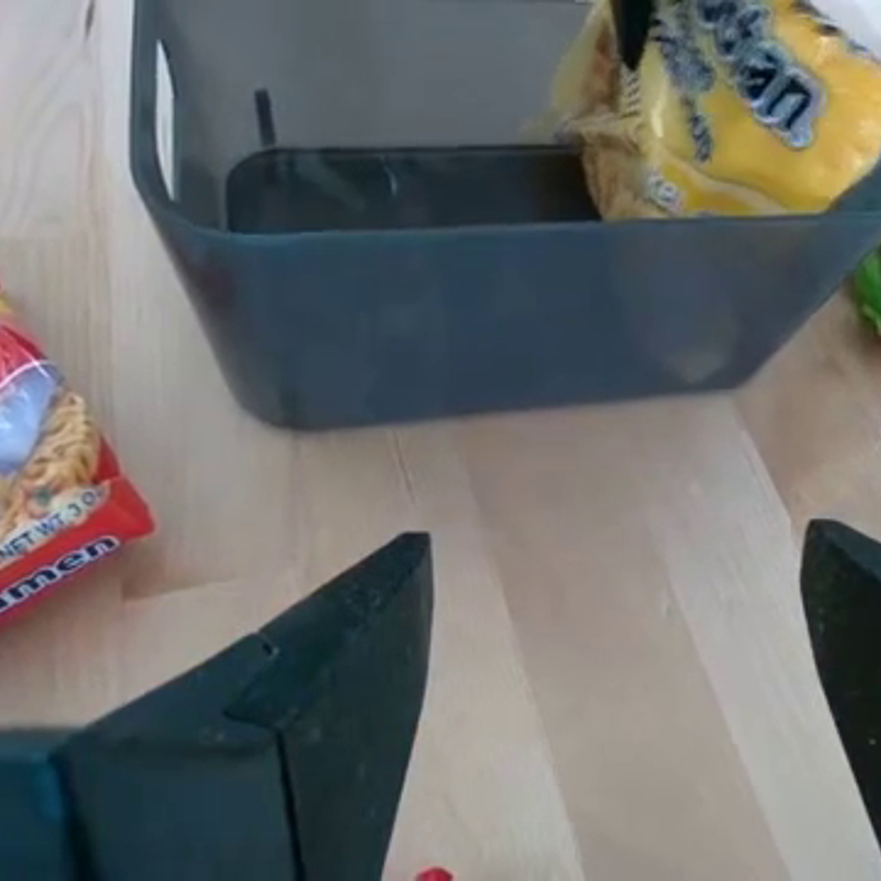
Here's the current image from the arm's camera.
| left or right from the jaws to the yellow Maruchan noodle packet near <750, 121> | Right |
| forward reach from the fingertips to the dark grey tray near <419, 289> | 8.7 centimetres |
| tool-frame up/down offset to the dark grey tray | Up 2.4 centimetres |
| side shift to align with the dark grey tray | Left 3.6 centimetres |
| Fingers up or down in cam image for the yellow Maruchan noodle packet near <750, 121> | Up |
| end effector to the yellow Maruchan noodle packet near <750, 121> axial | 12.7 centimetres |
